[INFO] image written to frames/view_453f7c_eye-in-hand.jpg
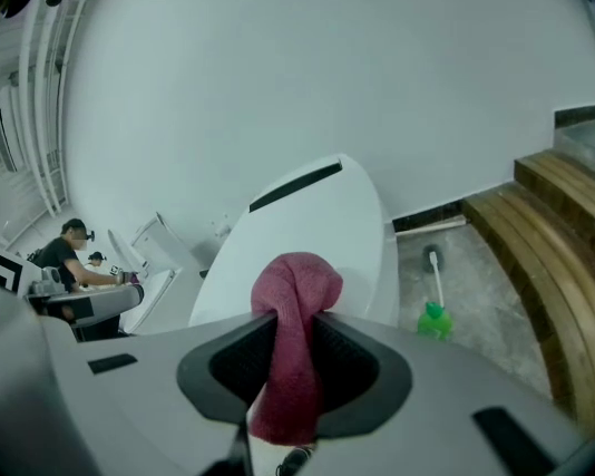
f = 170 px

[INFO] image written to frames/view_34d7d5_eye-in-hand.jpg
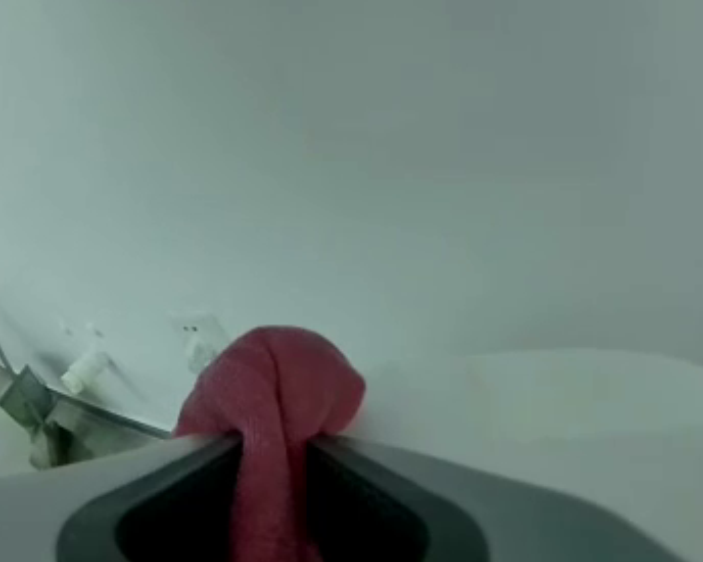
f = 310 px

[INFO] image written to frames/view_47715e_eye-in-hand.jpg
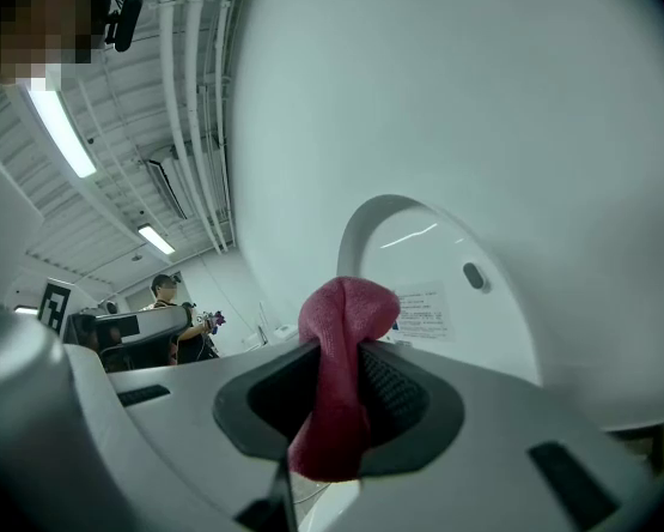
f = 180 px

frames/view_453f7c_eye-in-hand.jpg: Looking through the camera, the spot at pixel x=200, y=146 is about 71.5 centimetres away.
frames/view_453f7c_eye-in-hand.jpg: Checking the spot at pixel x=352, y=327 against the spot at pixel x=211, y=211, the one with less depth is the spot at pixel x=352, y=327.
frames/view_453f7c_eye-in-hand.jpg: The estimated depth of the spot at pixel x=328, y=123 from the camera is 55.4 centimetres.
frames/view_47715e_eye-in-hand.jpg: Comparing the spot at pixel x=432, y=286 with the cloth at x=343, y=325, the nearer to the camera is the cloth at x=343, y=325.
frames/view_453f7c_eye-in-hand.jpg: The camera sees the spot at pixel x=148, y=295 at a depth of 77.5 centimetres.
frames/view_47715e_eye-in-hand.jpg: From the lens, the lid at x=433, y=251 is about 26.4 centimetres away.
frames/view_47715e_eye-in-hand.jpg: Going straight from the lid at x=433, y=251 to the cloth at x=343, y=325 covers 22.8 centimetres.
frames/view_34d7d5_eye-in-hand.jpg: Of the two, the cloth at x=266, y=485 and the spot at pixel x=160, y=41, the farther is the spot at pixel x=160, y=41.
